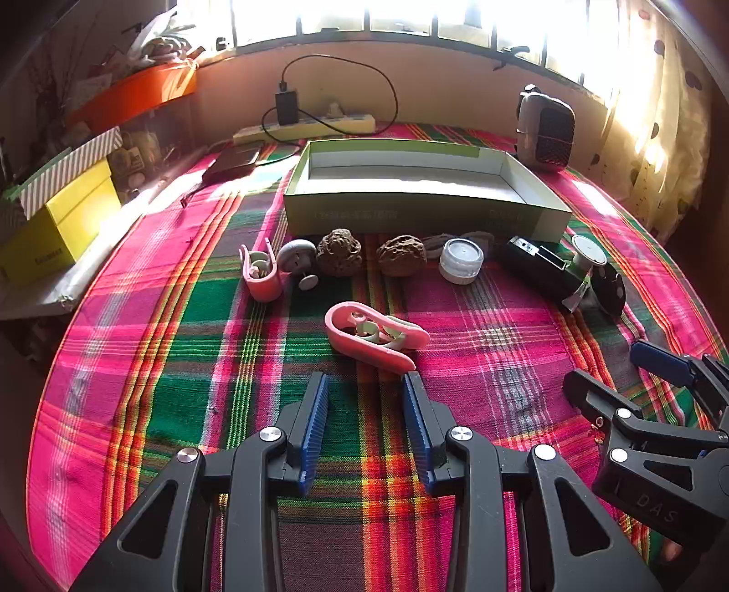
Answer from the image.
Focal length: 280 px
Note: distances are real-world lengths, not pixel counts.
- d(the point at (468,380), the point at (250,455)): 10 cm
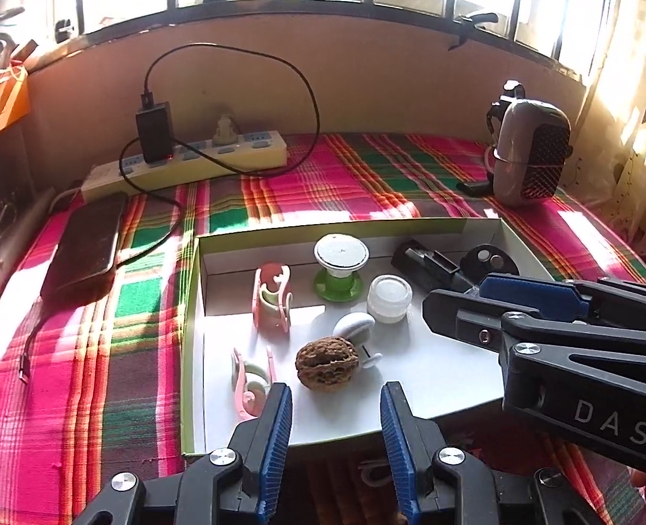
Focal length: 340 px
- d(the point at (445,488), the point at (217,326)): 17 cm
